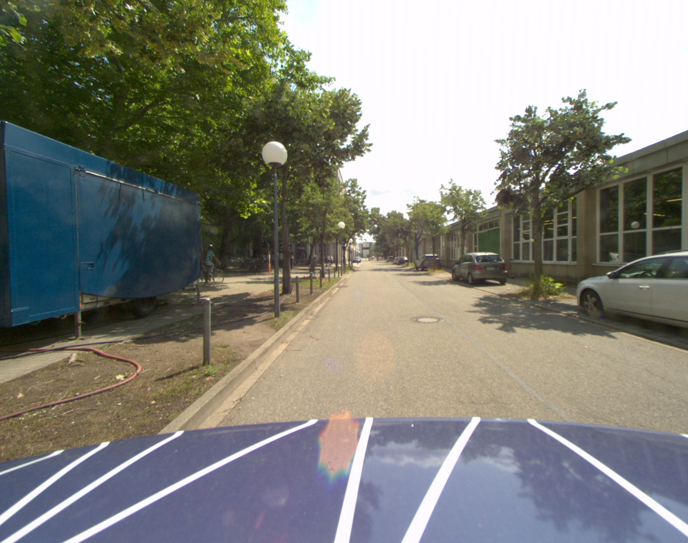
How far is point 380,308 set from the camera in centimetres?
958

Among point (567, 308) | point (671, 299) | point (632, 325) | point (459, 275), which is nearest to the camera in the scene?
point (671, 299)

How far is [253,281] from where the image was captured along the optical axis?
1770 cm

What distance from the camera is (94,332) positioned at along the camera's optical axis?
21.7ft

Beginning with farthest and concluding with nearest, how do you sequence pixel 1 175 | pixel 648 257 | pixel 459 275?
pixel 459 275, pixel 648 257, pixel 1 175

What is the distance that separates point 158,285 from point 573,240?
625 inches

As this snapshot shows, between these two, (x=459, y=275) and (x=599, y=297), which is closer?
(x=599, y=297)

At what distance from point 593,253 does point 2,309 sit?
16.3 m

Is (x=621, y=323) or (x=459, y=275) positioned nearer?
(x=621, y=323)

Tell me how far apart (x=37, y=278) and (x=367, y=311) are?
22.8 ft

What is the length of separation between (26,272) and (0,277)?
300 millimetres

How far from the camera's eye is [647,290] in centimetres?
533

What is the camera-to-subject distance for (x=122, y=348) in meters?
5.39

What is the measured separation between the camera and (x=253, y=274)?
959 inches

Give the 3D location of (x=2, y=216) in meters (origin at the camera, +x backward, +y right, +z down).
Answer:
(-4.26, -4.17, -0.69)

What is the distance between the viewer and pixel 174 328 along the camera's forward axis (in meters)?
6.76

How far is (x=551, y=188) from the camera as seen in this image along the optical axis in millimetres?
10176

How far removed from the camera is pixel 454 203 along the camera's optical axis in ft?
63.1

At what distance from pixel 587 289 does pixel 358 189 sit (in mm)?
32763

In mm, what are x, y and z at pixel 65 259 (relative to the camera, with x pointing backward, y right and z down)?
(-5107, -4113, -200)

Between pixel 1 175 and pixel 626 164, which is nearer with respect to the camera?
pixel 1 175

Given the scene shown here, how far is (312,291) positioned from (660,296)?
1094cm

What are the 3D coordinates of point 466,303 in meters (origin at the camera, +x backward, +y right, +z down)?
(-10.53, 4.24, 1.10)
